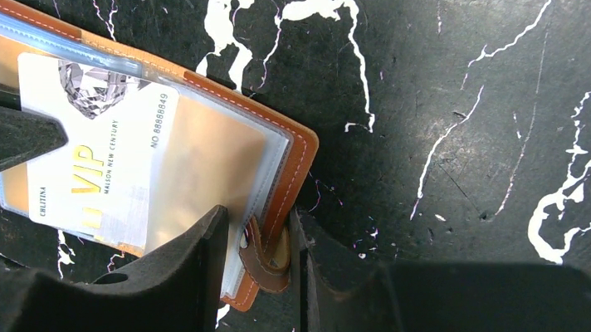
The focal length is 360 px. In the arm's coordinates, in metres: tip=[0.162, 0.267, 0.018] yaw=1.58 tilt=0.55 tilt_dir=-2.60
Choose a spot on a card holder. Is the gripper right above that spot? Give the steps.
Card holder: pixel (266, 275)
Where the gripper would land: (256, 213)
Offset right in the picture ≈ 0.009 m
Offset up in the picture ≈ -0.018 m
Picture right, in the arm's axes = (cos(yaw), sin(yaw)) = (cos(1.58), sin(1.58)) = (-0.009, 1.000)
Picture up, in the arm's axes = (-sin(yaw), cos(yaw)) = (-1.000, -0.009)
Move = offset right × picture right + offset up × picture up = 0.009 × (-0.009, 1.000) + (-0.018) × (-1.000, -0.009) = (0.018, 0.009) m
New position = tip + move = (0.162, 0.267) + (0.018, 0.009) = (0.180, 0.276) m
Distance to move = √(0.018² + 0.009²) = 0.02012 m
Lined up (within 0.02 m)? 0.02012 ≥ 0.02, so no
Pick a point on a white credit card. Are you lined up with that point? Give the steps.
White credit card: pixel (112, 108)
Where the gripper would land: (256, 213)
Offset right in the picture ≈ -0.054 m
Offset up in the picture ≈ 0.042 m
Picture right, in the arm's axes = (cos(yaw), sin(yaw)) = (cos(1.58), sin(1.58)) = (-0.009, 1.000)
Picture up, in the arm's axes = (-sin(yaw), cos(yaw)) = (-1.000, -0.009)
Move = offset right × picture right + offset up × picture up = -0.054 × (-0.009, 1.000) + 0.042 × (-1.000, -0.009) = (-0.042, -0.054) m
New position = tip + move = (0.162, 0.267) + (-0.042, -0.054) = (0.120, 0.213) m
Distance to move = √((-0.042)² + (-0.054)²) = 0.068 m
Lined up (within 0.02 m)? 0.068 ≥ 0.02, so no
